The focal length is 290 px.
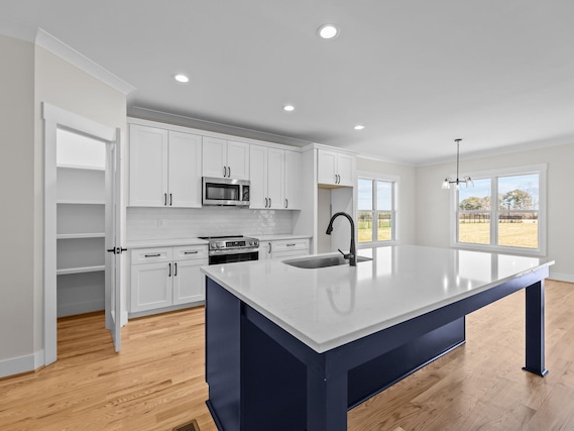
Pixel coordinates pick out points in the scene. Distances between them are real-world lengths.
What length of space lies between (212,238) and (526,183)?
6.07 metres

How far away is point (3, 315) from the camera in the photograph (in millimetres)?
2114

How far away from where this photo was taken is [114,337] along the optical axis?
259cm

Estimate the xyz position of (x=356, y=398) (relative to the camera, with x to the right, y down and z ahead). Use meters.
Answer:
(0.45, 1.19, 1.86)

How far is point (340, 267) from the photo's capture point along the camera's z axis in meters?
1.82

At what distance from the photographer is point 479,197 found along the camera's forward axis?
6.28 m

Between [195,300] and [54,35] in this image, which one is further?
[195,300]

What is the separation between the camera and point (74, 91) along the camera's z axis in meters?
2.51

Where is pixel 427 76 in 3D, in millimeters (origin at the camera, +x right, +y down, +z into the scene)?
(1369, -1358, 2780)

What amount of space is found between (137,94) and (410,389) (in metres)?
3.85

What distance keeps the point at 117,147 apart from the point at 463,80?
3.42m

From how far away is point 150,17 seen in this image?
198 centimetres

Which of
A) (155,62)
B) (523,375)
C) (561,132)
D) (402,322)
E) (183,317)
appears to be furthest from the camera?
(561,132)

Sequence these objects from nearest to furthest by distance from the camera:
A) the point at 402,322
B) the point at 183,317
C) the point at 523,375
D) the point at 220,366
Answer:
the point at 402,322, the point at 220,366, the point at 523,375, the point at 183,317

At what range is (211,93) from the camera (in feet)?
10.5

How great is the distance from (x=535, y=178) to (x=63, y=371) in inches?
297

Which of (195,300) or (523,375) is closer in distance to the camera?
(523,375)

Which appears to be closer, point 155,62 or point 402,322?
point 402,322

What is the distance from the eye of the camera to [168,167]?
371cm

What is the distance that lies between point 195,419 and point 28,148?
2.29 metres

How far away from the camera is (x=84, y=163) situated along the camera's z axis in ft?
11.5

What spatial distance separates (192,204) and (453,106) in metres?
3.58

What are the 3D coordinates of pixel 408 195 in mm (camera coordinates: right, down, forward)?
(3049, -506, 7176)
